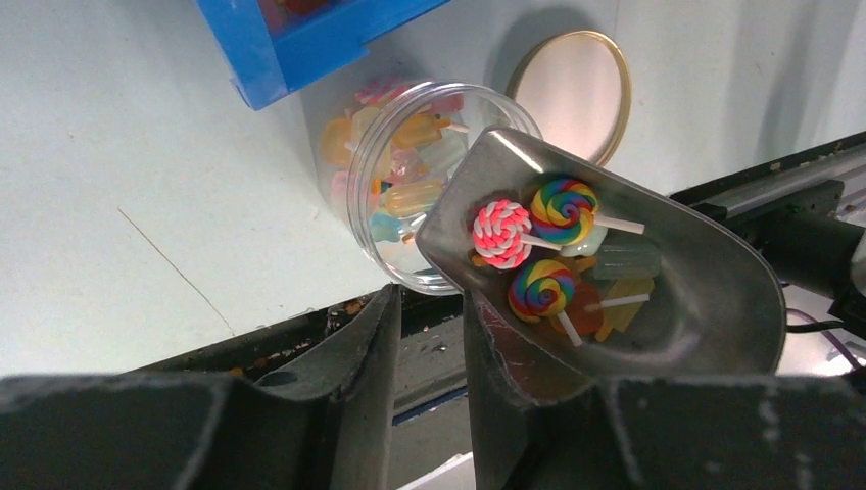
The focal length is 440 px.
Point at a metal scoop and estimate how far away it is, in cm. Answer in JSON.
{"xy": [708, 327], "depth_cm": 18.1}
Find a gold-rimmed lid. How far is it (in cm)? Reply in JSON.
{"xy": [569, 86], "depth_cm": 24.3}
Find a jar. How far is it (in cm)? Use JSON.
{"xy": [425, 130], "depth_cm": 19.9}
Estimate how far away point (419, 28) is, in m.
0.200
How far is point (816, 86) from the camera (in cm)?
35.9
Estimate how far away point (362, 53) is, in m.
0.140
